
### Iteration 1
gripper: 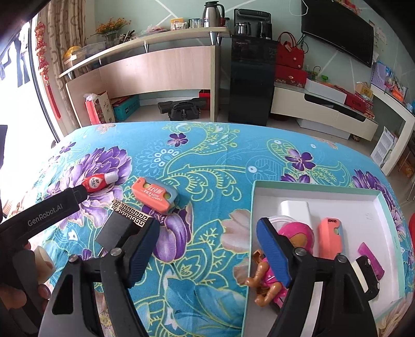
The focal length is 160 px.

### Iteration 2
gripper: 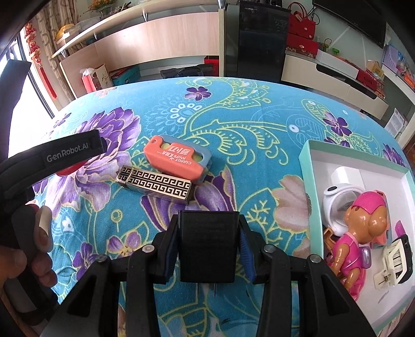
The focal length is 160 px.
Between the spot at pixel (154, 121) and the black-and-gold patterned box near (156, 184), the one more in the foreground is the black-and-gold patterned box near (156, 184).

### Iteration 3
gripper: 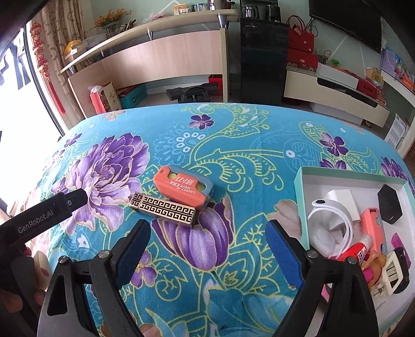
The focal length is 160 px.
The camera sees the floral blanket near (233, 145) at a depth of 23 centimetres.
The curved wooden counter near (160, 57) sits 101 centimetres from the camera.

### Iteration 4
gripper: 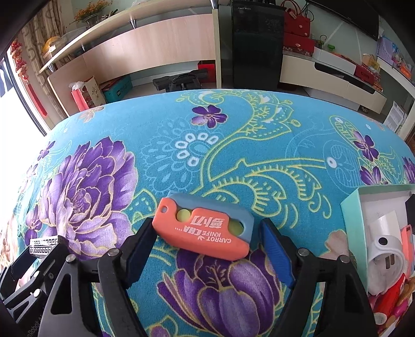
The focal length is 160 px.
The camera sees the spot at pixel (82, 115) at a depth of 25 centimetres.
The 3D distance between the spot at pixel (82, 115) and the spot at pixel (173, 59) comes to 106 centimetres.
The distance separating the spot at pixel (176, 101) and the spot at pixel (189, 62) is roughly 124 centimetres.

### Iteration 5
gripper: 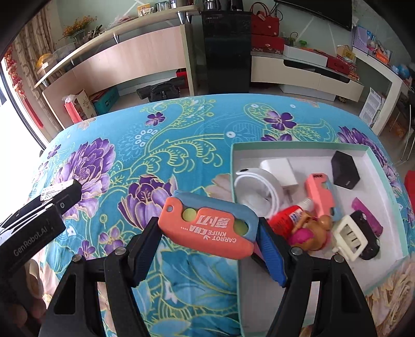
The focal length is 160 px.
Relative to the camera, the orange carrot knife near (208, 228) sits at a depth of 10 centimetres.
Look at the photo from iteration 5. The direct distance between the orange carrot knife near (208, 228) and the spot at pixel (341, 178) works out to 21 centimetres.
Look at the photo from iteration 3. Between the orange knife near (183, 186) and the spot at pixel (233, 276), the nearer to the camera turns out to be the spot at pixel (233, 276).
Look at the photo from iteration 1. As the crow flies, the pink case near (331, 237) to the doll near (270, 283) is 11 centimetres.
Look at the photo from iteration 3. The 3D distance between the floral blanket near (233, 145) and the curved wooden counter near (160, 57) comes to 131 centimetres.
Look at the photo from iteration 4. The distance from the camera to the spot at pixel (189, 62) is 108 centimetres.
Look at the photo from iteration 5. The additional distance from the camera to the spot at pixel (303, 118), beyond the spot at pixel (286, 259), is 20 centimetres.
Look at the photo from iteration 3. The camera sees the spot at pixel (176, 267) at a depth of 14 centimetres.
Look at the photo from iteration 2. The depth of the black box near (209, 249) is 10 centimetres.
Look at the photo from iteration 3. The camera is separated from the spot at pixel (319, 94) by 88 centimetres.
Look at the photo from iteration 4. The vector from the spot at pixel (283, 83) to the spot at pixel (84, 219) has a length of 137 centimetres.
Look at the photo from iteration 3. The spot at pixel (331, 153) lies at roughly 20 centimetres from the camera.
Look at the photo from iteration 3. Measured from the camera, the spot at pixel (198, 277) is 13 centimetres away.
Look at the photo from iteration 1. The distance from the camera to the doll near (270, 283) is 11 centimetres.
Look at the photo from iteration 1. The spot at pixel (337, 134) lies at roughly 112 centimetres from the camera.
